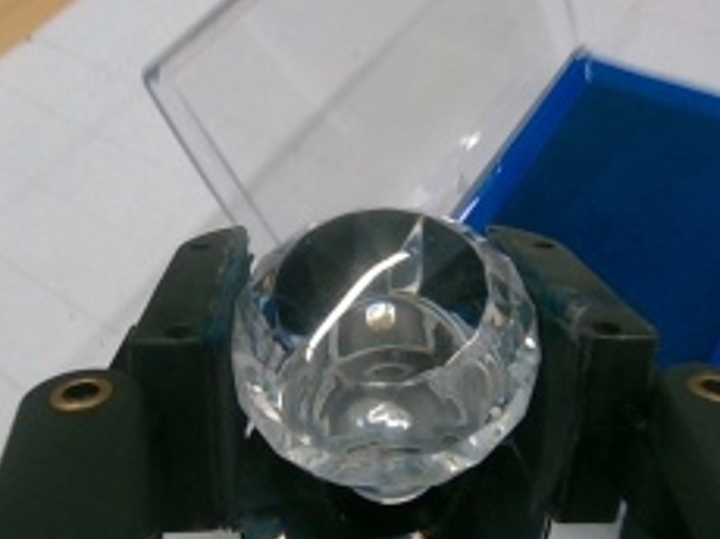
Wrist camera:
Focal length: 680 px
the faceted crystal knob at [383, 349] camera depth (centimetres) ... 9
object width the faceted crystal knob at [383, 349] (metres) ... 0.04
